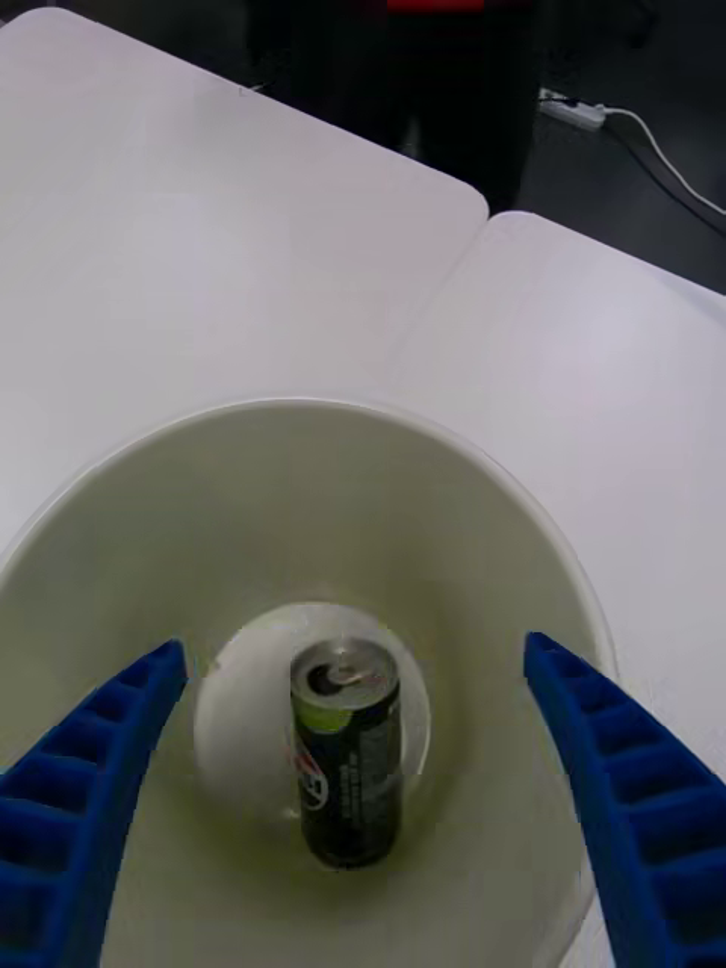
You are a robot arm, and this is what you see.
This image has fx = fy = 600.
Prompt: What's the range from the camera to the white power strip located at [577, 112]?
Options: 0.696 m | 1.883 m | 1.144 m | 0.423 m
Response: 1.883 m

